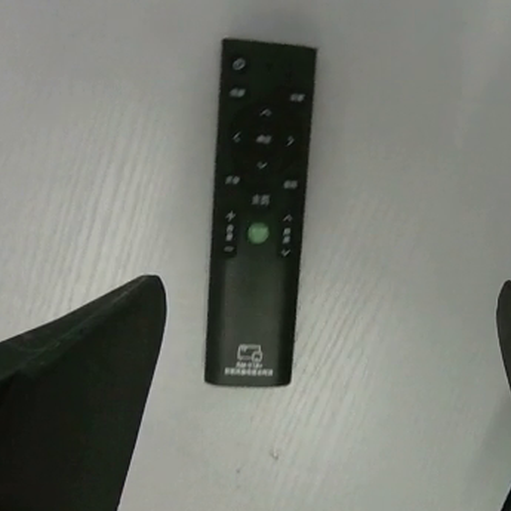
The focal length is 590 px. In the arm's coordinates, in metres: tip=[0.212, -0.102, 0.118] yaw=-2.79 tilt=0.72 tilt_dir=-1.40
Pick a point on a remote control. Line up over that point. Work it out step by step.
Remote control: pixel (265, 85)
Going straight down, the gripper lands at: (294, 224)
Offset right in the picture ≈ -0.012 m
Offset up in the picture ≈ 0.059 m
Picture right, in the arm's axes = (cos(yaw), sin(yaw)) = (cos(-2.79), sin(-2.79)) = (-0.939, -0.344)
Picture up, in the arm's axes = (-sin(yaw), cos(yaw)) = (0.344, -0.939)
Move = offset right × picture right + offset up × picture up = -0.012 × (-0.939, -0.344) + 0.059 × (0.344, -0.939) = (0.032, -0.051) m
New position = tip + move = (0.212, -0.102) + (0.032, -0.051) = (0.244, -0.153) m
Length of the move = √(0.032² + (-0.051)²) = 0.060 m
Lined up to begin with (within 0.02 m)? 0.060 ≥ 0.02, so no
